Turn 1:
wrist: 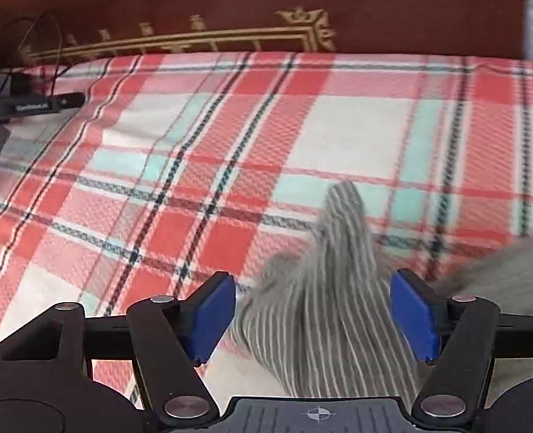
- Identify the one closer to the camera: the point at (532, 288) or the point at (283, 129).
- That's the point at (532, 288).
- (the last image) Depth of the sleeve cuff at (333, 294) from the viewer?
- Maybe 23.0 cm.
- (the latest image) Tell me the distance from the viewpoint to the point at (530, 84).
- I'd say 28.5 cm.
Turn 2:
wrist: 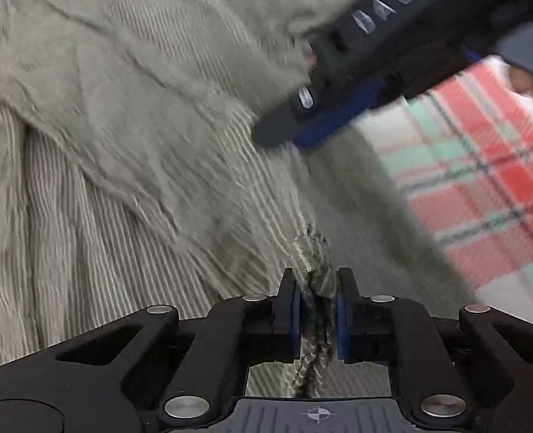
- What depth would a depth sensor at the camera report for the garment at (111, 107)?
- That's 31.1 cm.
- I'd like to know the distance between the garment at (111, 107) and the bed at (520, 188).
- I'd say 33.3 cm.
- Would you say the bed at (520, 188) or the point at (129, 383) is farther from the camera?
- The bed at (520, 188) sits farther back.
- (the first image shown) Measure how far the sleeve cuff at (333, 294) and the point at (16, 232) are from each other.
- Estimated: 30.1 cm.
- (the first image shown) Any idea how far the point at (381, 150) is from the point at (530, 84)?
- Close to 14.0 cm.
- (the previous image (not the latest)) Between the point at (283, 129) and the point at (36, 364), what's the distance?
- ~28.0 cm
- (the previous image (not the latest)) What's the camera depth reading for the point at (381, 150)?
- The camera is 28.9 cm from the point at (381, 150).
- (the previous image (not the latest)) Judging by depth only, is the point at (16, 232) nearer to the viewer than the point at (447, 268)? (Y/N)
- N
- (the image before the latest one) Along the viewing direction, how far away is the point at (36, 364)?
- Looks like 6.8 cm.
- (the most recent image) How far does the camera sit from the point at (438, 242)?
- Estimated at 28.6 cm.
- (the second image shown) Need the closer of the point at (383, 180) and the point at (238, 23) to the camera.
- The point at (383, 180), it seems.
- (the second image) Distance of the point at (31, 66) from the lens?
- I'd say 32.5 cm.
